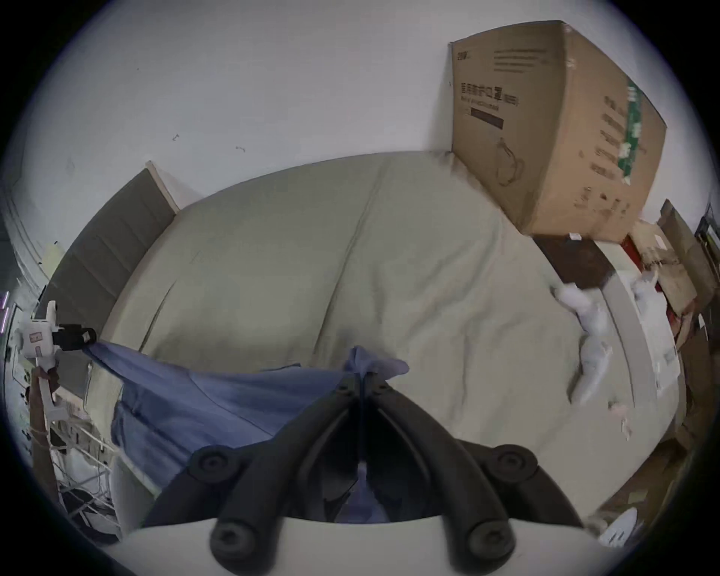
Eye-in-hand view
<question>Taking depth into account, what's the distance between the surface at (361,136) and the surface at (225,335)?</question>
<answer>Approximately 85.8 cm.</answer>
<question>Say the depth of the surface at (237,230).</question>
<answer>Approximately 55.5 cm.</answer>
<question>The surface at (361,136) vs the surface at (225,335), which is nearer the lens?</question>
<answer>The surface at (225,335).</answer>
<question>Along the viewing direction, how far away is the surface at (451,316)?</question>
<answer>Approximately 30.2 cm.</answer>
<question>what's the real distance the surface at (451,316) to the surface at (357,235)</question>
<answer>Approximately 25.7 cm.</answer>
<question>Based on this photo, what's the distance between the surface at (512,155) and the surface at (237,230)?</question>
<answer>Approximately 77.1 cm.</answer>
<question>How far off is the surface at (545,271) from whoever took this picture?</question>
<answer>Approximately 32.2 cm.</answer>
